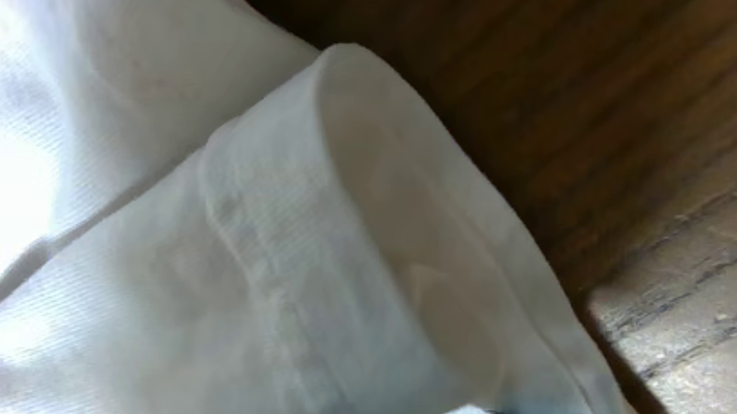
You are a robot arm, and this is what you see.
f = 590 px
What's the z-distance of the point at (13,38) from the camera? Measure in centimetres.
8.7 cm
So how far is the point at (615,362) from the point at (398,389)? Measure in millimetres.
33 mm
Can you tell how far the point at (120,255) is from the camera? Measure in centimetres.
9.1 cm
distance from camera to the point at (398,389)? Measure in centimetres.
8.7 cm
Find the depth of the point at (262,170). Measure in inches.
3.2 in
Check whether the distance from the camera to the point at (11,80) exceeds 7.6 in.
no
